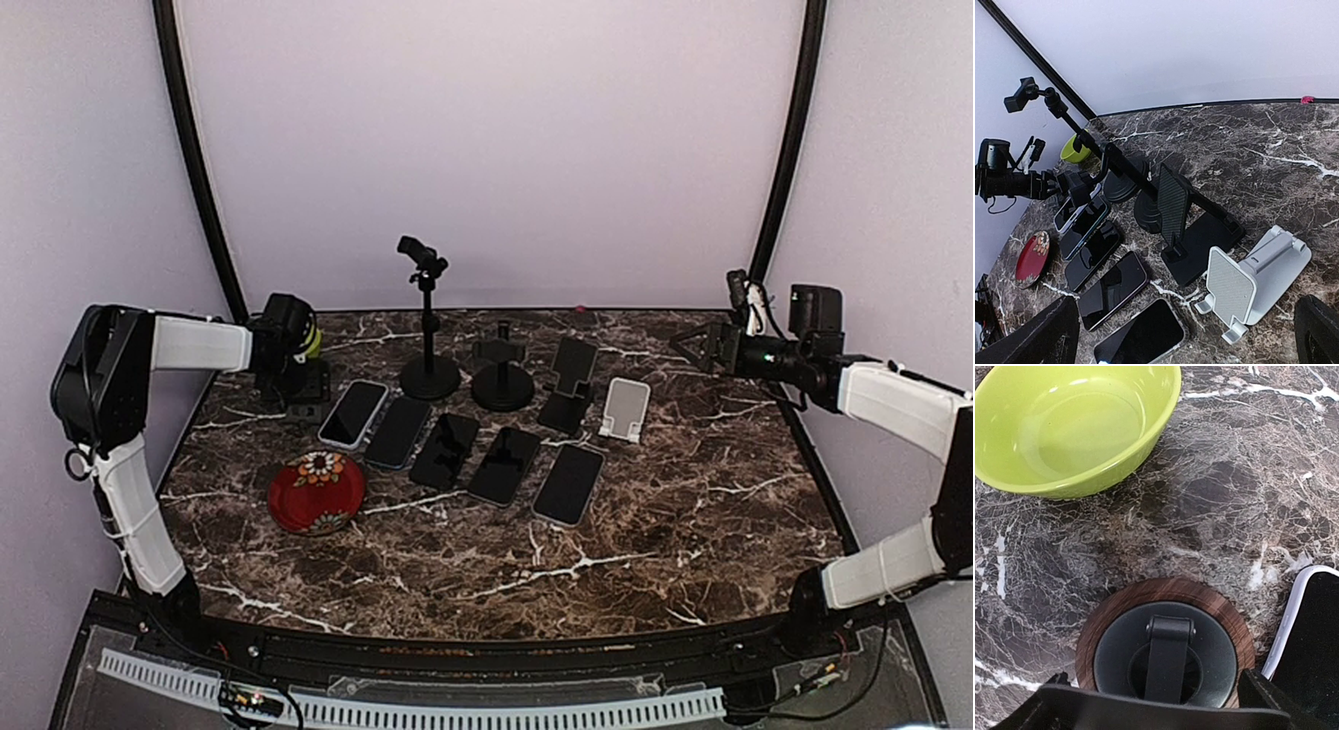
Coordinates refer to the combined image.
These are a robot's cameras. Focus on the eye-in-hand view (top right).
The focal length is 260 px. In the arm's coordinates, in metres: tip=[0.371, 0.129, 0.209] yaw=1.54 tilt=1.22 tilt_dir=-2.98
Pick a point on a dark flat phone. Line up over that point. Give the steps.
Dark flat phone: pixel (1114, 290)
Going straight down, the gripper lands at: (1275, 344)
Gap right in the picture ≈ -0.232 m
Gap up in the picture ≈ 0.097 m
Picture right, in the arm's axes = (cos(yaw), sin(yaw)) = (cos(1.54), sin(1.54)) = (0.031, 1.000)
Picture up, in the arm's axes = (-sin(yaw), cos(yaw)) = (-1.000, 0.031)
Move = gap right × picture right + gap up × picture up = -0.232 × (0.031, 1.000) + 0.097 × (-1.000, 0.031) = (-0.104, -0.229) m
Goal = tip + move = (0.371, 0.129) + (-0.104, -0.229) = (0.267, -0.100) m
Length of the move = √((-0.104)² + (-0.229)²) = 0.252 m
Lined up to begin with (within 0.02 m)? 0.252 ≥ 0.02, so no
